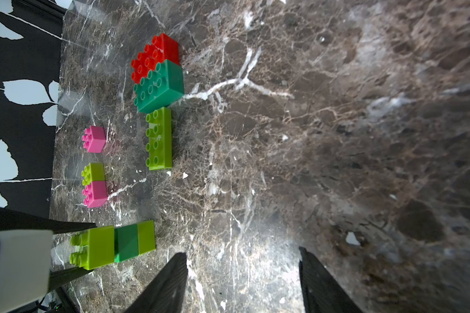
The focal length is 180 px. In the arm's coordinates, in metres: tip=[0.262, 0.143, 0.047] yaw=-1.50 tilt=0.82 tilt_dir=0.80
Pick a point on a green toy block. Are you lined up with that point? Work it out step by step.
Green toy block: at (95, 240)
Spot straight below the gripper: (275, 239)
Gap right in the picture: about -0.146 m
Gap up in the picture: about -0.014 m
Picture right, in the arm's axes = (cos(yaw), sin(yaw)) = (cos(-1.50), sin(-1.50)) = (0.071, -0.997)
Picture up, in the arm's axes = (-sin(yaw), cos(yaw)) = (0.997, 0.071)
Move = gap right * picture right + gap up * picture up = -0.146 * (0.071, -0.997) + (-0.014) * (0.997, 0.071) = (-0.024, 0.145) m
Target = tip + move = (0.262, 0.143) + (-0.024, 0.145) = (0.238, 0.288) m
Distance to move = sqrt((-0.024)^2 + 0.145^2) = 0.147 m
Lined up (within 0.02 m)? 0.147 >= 0.02, so no
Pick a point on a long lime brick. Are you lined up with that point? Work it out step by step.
Long lime brick: at (160, 118)
Spot straight below the gripper: (275, 239)
Gap right in the picture: about -0.132 m
Gap up in the picture: about 0.101 m
Picture right, in the arm's axes = (cos(yaw), sin(yaw)) = (cos(-1.50), sin(-1.50)) = (0.071, -0.997)
Picture up, in the arm's axes = (-sin(yaw), cos(yaw)) = (0.997, 0.071)
Move = gap right * picture right + gap up * picture up = -0.132 * (0.071, -0.997) + 0.101 * (0.997, 0.071) = (0.091, 0.139) m
Target = tip + move = (0.262, 0.143) + (0.091, 0.139) = (0.353, 0.282) m
Distance to move = sqrt(0.091^2 + 0.139^2) = 0.166 m
Lined up (within 0.02 m)? 0.166 >= 0.02, so no
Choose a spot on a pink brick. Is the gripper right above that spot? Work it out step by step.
Pink brick: at (93, 139)
Spot straight below the gripper: (275, 239)
Gap right in the picture: about -0.320 m
Gap up in the picture: about 0.097 m
Picture right, in the arm's axes = (cos(yaw), sin(yaw)) = (cos(-1.50), sin(-1.50)) = (0.071, -0.997)
Picture up, in the arm's axes = (-sin(yaw), cos(yaw)) = (0.997, 0.071)
Move = gap right * picture right + gap up * picture up = -0.320 * (0.071, -0.997) + 0.097 * (0.997, 0.071) = (0.074, 0.326) m
Target = tip + move = (0.262, 0.143) + (0.074, 0.326) = (0.336, 0.469) m
Distance to move = sqrt(0.074^2 + 0.326^2) = 0.334 m
Lined up (within 0.02 m)? 0.334 >= 0.02, so no
